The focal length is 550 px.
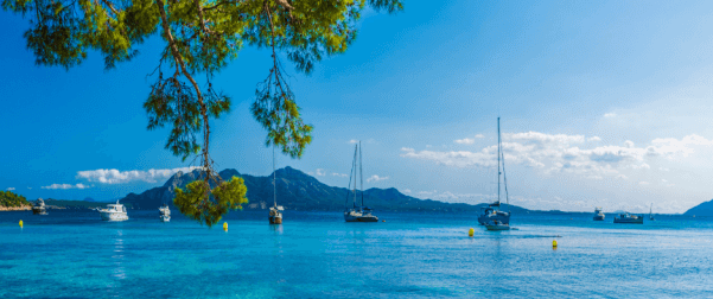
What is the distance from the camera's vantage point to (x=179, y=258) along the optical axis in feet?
96.3

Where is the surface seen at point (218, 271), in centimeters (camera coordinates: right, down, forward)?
(-619, 540, 2408)

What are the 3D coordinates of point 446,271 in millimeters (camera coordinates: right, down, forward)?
(3905, 5509, 26462)

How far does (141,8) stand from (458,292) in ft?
54.8

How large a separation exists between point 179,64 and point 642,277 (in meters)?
26.2

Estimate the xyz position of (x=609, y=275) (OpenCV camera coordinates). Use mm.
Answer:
(10826, 5502, 26733)

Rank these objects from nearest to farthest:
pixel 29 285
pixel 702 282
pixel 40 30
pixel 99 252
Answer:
pixel 40 30 < pixel 29 285 < pixel 702 282 < pixel 99 252

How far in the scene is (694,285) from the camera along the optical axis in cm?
2437

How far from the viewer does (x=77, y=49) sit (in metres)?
5.88

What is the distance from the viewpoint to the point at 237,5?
6.25 metres

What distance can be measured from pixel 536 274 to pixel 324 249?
14.4 m

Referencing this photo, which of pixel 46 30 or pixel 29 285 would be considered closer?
pixel 46 30

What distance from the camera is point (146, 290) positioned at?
18.3 m

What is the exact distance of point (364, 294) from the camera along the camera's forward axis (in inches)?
741

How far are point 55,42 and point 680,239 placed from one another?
2610 inches

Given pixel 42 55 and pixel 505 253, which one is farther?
pixel 505 253

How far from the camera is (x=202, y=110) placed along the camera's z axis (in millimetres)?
5811

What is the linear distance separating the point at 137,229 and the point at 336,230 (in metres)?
22.2

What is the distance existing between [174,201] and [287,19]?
7.83 feet

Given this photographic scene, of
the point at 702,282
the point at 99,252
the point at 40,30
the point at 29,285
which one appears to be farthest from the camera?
the point at 99,252

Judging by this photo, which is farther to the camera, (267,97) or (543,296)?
(543,296)

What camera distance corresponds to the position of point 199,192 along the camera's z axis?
5676mm

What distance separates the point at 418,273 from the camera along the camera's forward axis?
82.4 feet
